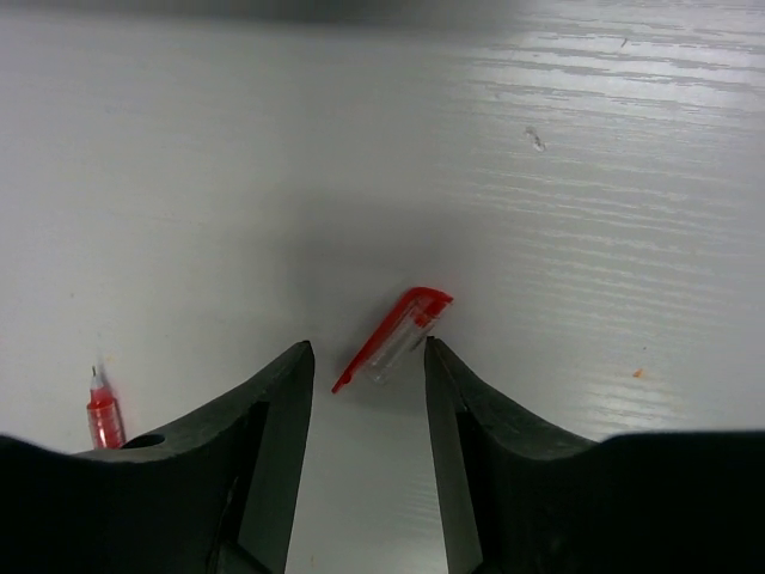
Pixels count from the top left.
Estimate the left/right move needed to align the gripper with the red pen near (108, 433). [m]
0.10 m left
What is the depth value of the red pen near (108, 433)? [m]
approx. 0.18 m
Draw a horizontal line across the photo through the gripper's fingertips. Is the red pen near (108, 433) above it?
no
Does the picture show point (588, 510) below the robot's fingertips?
yes
